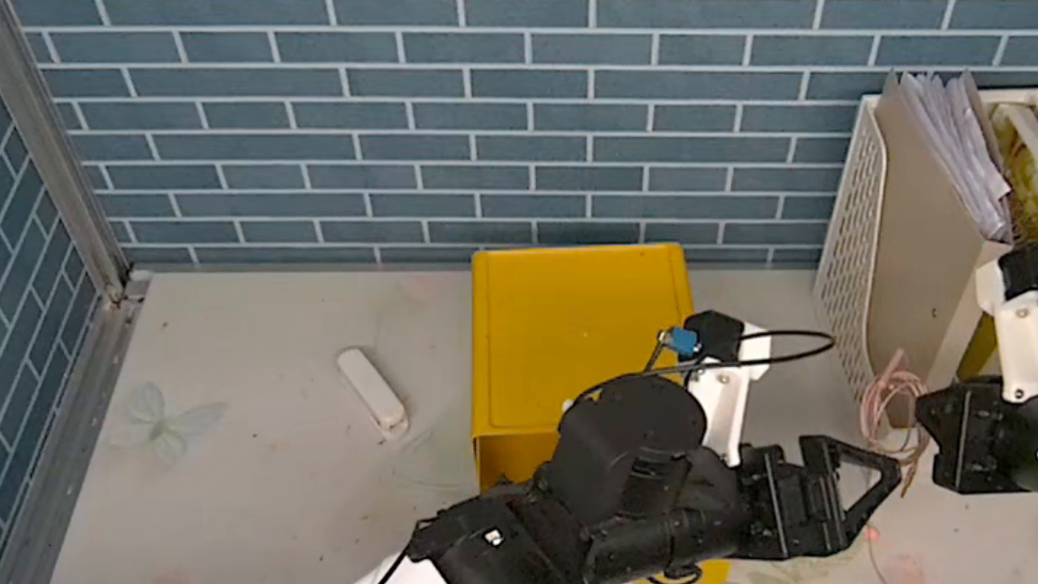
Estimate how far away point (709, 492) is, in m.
0.61
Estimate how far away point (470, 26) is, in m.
1.03
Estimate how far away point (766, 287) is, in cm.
121.8
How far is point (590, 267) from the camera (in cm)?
92.8
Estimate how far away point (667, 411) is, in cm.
54.3
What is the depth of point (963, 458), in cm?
62.0
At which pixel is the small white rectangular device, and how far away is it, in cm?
(380, 398), 108.3 cm
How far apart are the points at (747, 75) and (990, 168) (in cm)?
28.9
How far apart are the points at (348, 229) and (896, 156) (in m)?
0.61
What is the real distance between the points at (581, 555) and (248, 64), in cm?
73.4
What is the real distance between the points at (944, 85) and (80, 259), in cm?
94.9
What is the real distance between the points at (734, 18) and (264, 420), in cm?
61.4
